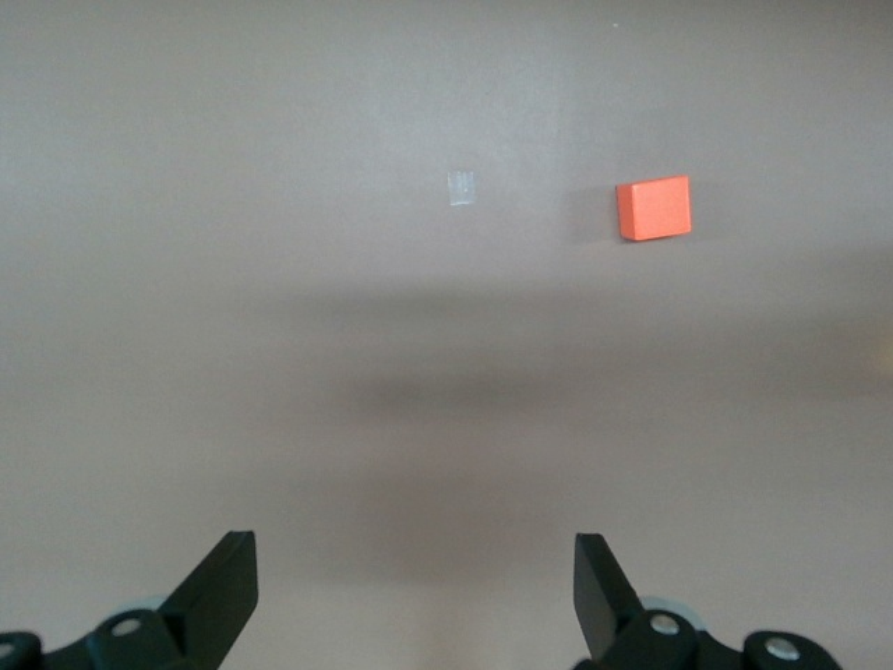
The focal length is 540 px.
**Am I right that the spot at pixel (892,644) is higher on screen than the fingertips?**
no

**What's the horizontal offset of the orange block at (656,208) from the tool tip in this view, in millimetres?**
189 mm right

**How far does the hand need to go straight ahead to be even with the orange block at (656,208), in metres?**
0.321 m

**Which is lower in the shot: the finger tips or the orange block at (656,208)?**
the finger tips

